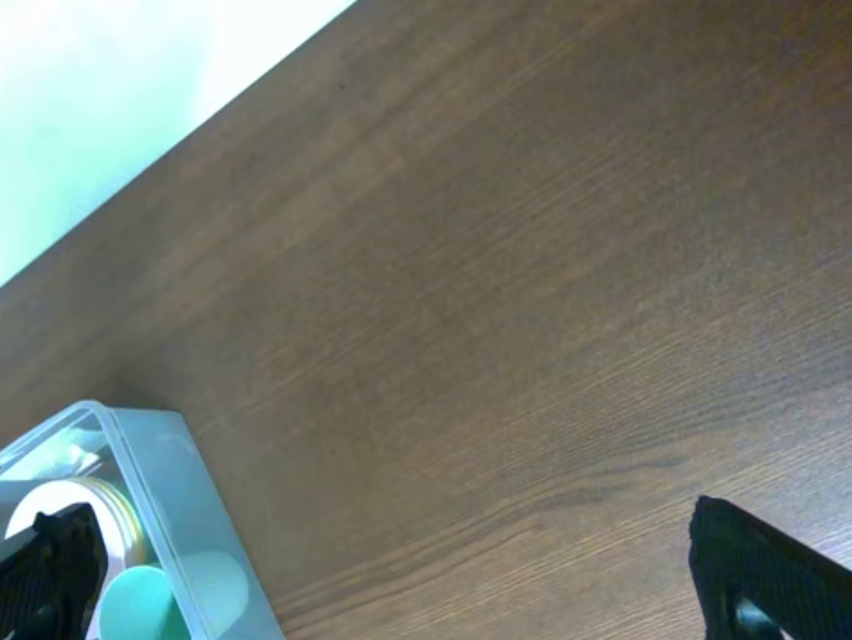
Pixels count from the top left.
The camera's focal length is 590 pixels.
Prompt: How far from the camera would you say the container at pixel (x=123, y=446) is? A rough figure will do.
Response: 40 cm.

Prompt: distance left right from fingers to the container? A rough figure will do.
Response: 18 cm left.

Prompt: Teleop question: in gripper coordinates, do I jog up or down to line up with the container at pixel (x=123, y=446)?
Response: Down.

